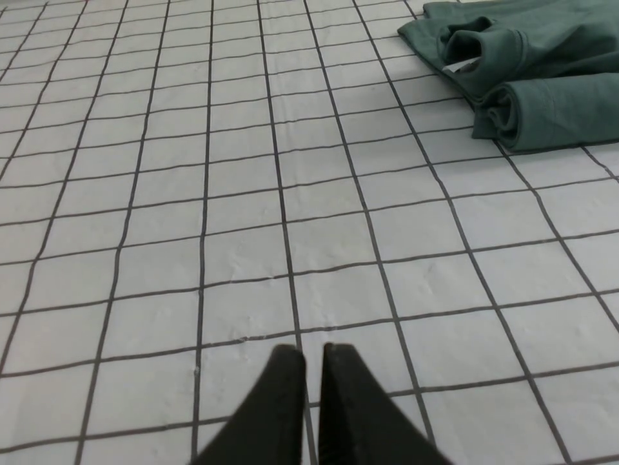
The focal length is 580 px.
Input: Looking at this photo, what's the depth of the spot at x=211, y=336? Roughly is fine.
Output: It's roughly 29cm from the lens.
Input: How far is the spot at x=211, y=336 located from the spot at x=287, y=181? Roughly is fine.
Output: Roughly 13cm.
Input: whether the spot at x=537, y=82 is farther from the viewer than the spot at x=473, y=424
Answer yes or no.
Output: yes
